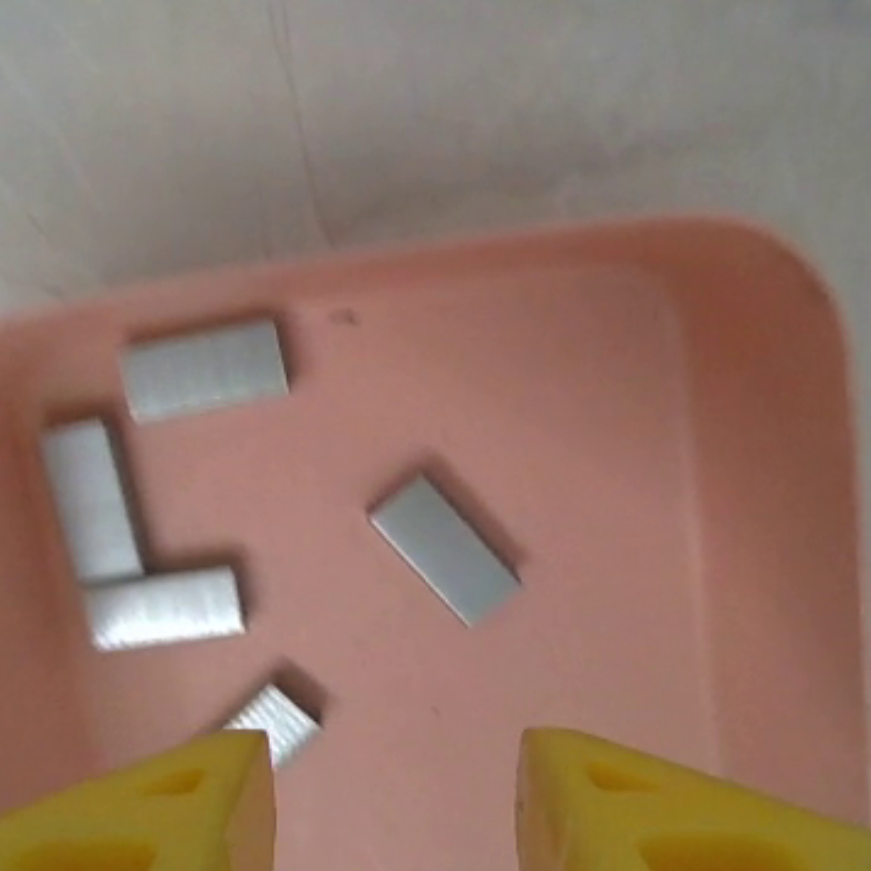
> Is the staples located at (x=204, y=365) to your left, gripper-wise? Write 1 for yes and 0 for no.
1
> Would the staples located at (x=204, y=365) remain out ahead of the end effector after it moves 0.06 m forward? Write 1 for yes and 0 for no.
1
